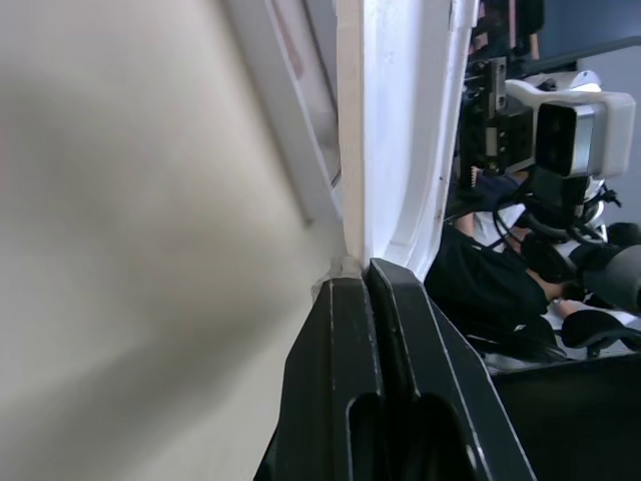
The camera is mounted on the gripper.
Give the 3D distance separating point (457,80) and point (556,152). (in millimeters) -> 91
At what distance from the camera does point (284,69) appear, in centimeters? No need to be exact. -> 19
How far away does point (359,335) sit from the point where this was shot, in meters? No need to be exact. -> 0.06
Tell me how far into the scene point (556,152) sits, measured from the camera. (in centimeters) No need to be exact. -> 23
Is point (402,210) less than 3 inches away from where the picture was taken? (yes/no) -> no
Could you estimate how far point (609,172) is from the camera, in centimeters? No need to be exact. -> 22
